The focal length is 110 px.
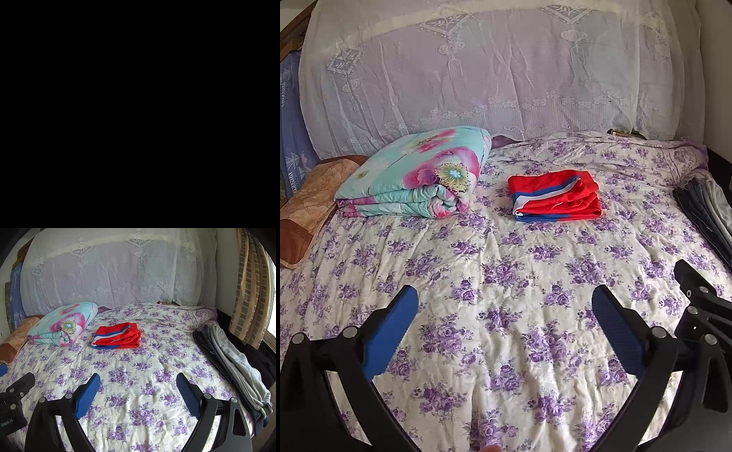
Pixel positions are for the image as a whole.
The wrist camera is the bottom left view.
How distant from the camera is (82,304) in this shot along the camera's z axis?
0.651m

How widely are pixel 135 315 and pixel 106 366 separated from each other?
43.7 cm

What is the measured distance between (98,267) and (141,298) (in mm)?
408

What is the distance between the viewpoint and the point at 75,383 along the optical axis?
302mm

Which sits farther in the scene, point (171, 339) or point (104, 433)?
point (171, 339)

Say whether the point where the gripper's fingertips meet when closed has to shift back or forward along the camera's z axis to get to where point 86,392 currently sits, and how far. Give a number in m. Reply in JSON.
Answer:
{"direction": "back", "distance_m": 0.049}

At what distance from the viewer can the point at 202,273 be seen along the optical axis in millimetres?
599

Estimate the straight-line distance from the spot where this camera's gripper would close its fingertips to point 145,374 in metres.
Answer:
0.237

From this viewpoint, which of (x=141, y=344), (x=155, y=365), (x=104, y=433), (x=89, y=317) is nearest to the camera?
(x=104, y=433)

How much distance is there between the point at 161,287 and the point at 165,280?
0.203 ft

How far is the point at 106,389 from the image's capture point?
0.997 feet

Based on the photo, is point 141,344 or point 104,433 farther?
point 141,344

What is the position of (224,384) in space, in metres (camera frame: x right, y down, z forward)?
(0.342, 0.155, 0.301)

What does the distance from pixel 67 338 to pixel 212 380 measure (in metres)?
0.678

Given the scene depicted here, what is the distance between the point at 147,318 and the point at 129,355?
13.37 inches

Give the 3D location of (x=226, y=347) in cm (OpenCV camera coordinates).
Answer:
(45.4, 1.3, 41.1)

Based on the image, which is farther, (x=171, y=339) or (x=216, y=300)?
(x=216, y=300)

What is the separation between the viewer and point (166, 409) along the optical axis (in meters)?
0.251

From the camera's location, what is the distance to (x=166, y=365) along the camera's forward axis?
15.82 inches

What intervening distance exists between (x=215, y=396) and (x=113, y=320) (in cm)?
69.1

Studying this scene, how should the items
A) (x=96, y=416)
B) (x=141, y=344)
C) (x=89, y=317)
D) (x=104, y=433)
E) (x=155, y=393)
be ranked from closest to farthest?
1. (x=104, y=433)
2. (x=96, y=416)
3. (x=155, y=393)
4. (x=141, y=344)
5. (x=89, y=317)

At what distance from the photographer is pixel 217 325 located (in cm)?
54.9

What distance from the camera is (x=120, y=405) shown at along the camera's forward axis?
261mm

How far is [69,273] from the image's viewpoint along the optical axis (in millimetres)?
548

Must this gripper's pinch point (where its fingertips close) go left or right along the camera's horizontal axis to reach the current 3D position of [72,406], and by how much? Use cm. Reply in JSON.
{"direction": "left", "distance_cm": 5.1}

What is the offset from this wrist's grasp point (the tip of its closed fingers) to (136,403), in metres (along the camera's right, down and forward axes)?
(-0.006, 0.128, 0.138)

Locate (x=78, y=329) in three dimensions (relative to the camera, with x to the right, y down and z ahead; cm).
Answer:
(-32.0, -8.3, 49.8)
